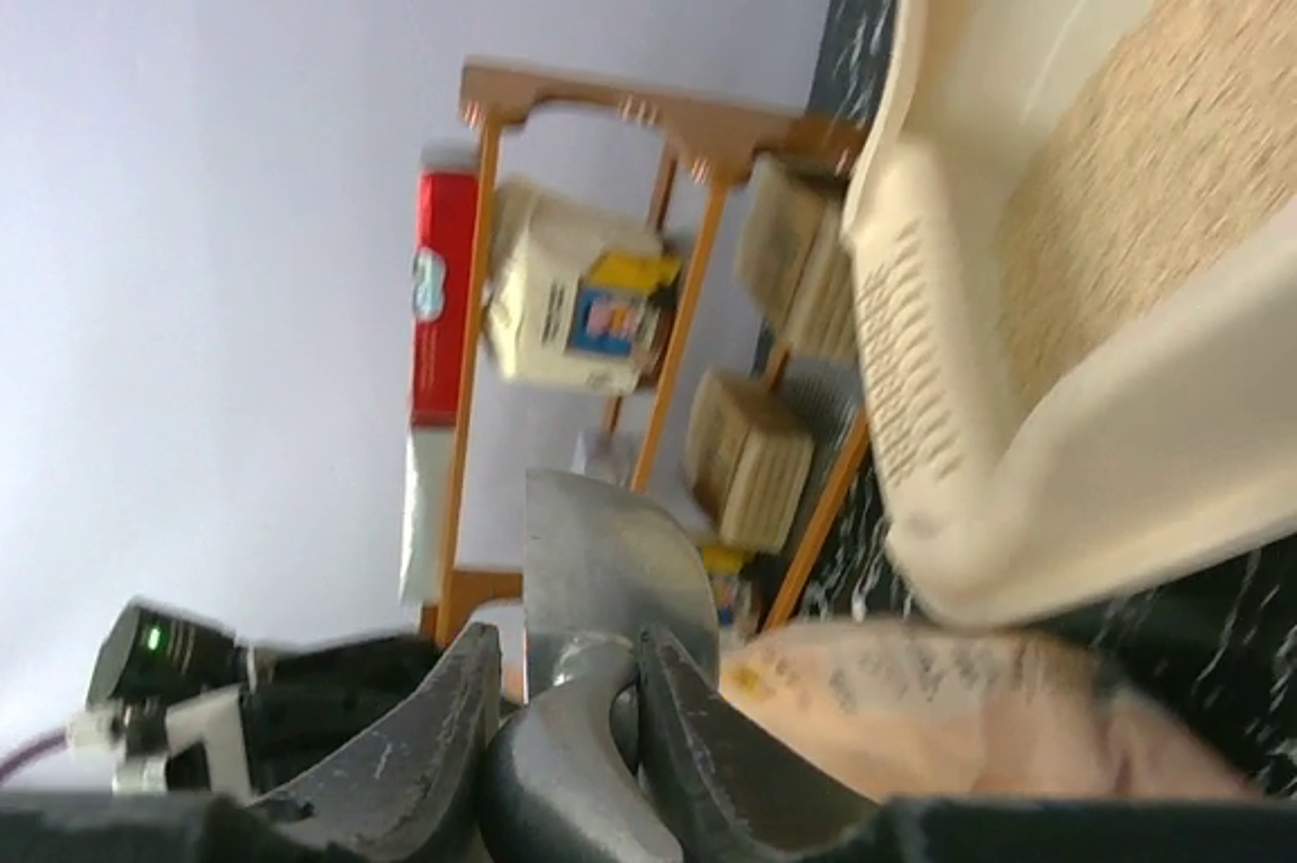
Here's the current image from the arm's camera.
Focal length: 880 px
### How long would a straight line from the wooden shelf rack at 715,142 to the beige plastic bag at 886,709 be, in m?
0.384 m

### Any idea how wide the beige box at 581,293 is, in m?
0.117 m

